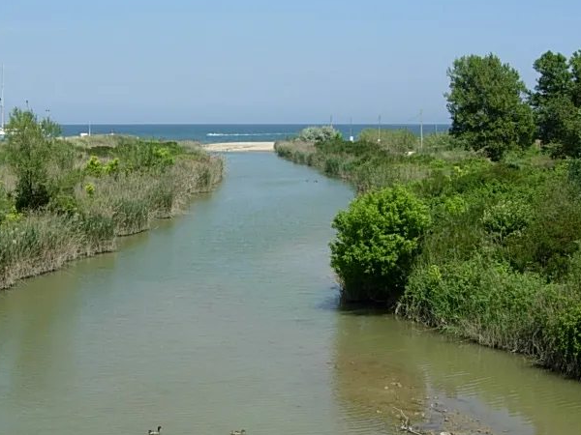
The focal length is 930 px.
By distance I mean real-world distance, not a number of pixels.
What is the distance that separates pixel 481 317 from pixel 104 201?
1588 centimetres

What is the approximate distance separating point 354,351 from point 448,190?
33.6ft

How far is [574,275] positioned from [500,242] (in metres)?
2.97

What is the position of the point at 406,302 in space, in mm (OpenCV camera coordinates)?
(2119, 1549, 17537)

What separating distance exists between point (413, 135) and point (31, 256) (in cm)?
5396

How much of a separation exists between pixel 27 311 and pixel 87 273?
4389 mm

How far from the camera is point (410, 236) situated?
17.4 m

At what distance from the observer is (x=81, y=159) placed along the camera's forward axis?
40882 millimetres

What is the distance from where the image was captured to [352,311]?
1840 centimetres

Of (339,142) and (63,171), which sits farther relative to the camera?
(339,142)

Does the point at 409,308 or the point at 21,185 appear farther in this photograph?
the point at 21,185

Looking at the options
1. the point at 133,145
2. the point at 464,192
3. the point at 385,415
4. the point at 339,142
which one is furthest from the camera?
the point at 339,142

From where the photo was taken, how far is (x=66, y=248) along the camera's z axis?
76.3 feet

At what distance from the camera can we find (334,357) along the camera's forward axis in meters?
15.3

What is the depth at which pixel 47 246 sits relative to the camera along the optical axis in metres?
22.3

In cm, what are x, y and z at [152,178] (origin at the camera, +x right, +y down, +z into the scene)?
(-544, -154, 3658)

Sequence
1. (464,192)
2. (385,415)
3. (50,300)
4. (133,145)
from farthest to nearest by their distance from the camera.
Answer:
(133,145), (464,192), (50,300), (385,415)

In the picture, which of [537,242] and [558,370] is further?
[537,242]

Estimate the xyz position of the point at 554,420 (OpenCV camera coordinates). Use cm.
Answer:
(328, 253, 1214)

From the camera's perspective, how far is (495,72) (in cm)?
4642

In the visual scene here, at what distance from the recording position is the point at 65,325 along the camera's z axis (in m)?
17.5

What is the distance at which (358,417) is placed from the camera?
12.3 m

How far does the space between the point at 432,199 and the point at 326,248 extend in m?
5.24
